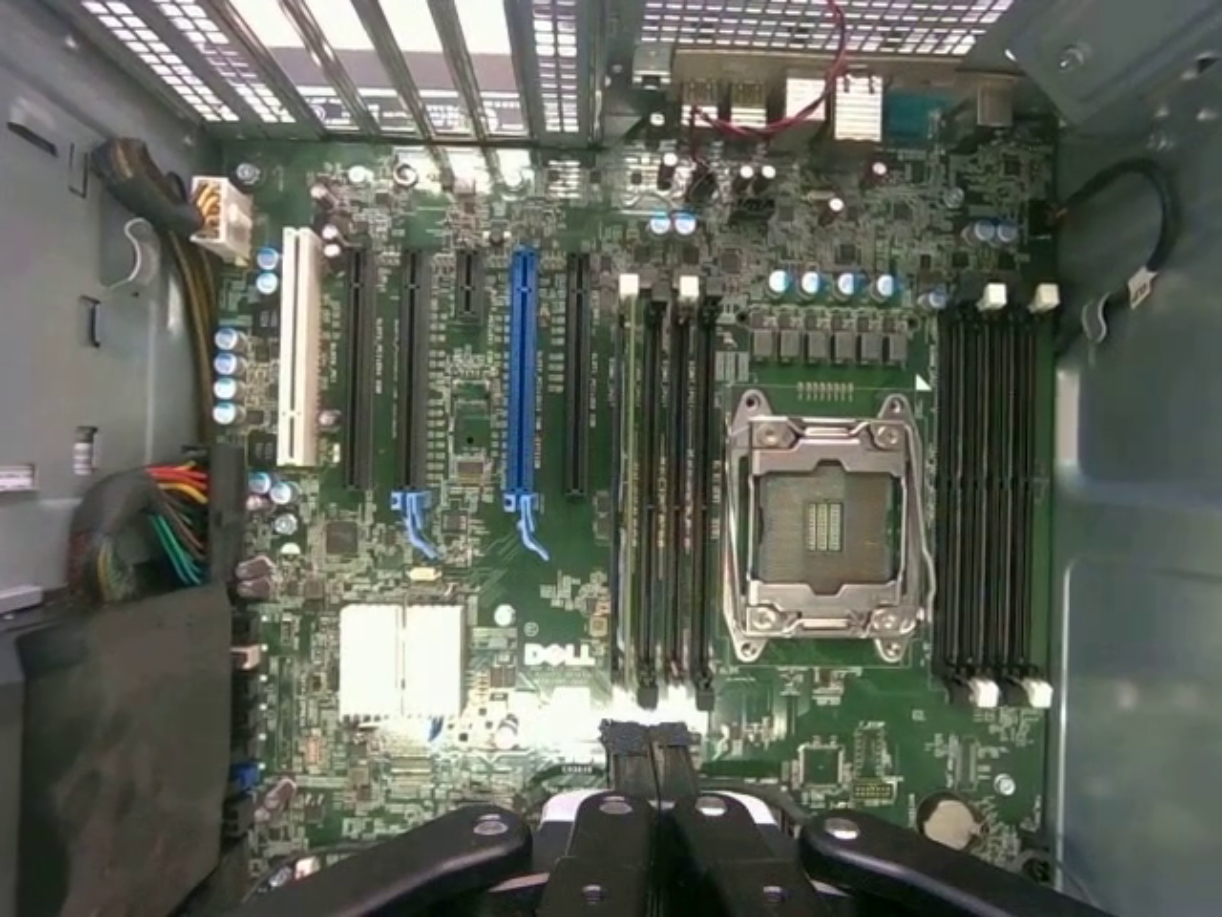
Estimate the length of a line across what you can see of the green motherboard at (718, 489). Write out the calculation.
Real size ≈ 30.7 cm
Edge pixels: (252, 486), (1046, 492)
Size in the image = √((1046 - 252)² + (492 - 486)²) = 794 px
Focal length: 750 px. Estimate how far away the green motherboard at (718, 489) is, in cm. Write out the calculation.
Depth = focal length × real size / size in the image = 750 × 30.7 / 794 = 29.0 cm
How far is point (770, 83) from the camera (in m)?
0.27
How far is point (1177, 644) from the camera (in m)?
0.24
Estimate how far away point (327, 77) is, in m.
0.24
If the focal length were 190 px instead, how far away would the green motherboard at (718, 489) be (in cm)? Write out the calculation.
Depth = focal length × real size / size in the image = 190 × 30.7 / 794 = 7.3 cm
